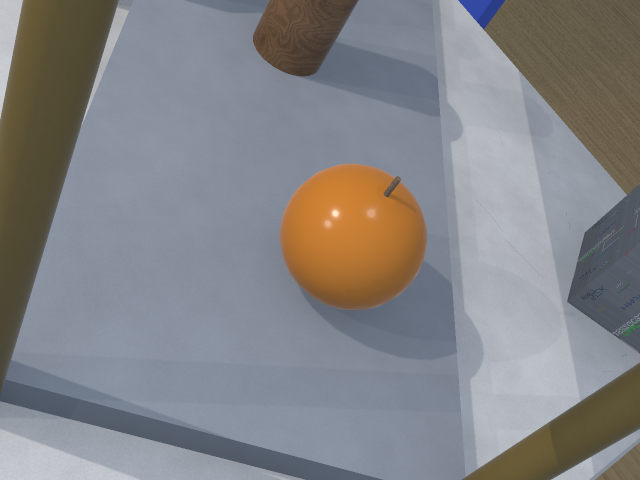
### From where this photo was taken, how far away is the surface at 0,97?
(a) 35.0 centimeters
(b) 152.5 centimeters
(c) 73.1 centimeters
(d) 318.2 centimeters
a

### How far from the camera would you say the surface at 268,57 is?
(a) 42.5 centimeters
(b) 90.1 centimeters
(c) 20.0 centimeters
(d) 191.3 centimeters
a

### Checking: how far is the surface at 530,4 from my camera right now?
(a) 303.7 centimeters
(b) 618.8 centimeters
a

